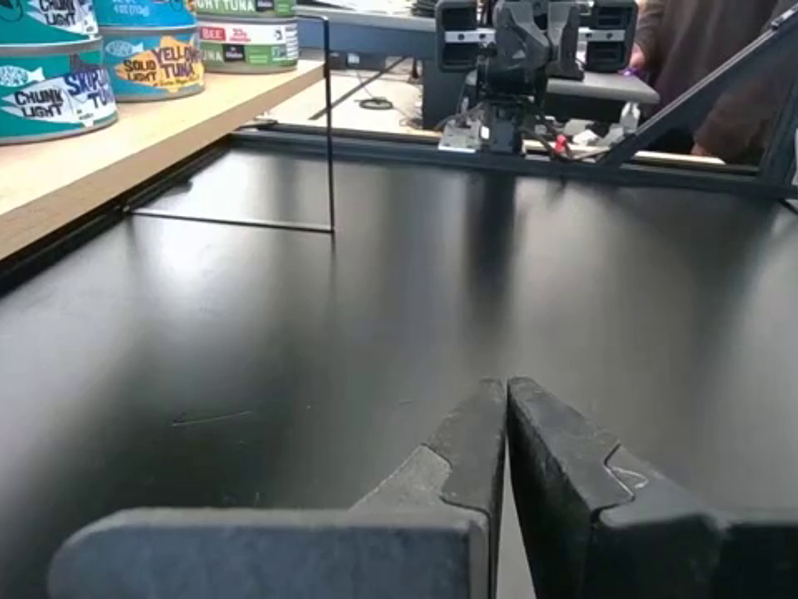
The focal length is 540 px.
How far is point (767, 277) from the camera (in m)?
0.515
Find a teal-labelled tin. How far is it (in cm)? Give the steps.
Position in the image: (7, 94)
Opposite edges: (16, 47), (18, 142)
Apparent span = sqrt((18 - 16)**2 + (142 - 47)**2) = 95 px
Actual span ~ 3.3 cm
Distance from the camera = focal length * actual span / apparent span = 540 * 3.3 / 95 = 18.8 cm
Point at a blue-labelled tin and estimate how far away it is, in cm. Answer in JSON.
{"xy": [155, 65], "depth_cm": 27.7}
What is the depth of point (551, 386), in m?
0.352
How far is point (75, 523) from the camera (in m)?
0.245
